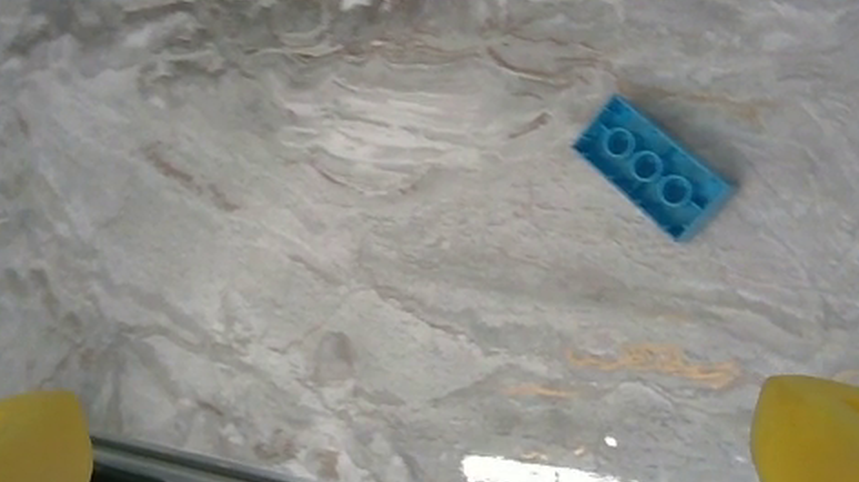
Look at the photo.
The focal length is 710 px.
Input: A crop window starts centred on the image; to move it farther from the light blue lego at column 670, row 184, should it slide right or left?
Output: left
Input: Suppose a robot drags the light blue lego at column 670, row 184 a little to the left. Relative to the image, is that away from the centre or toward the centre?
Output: toward the centre
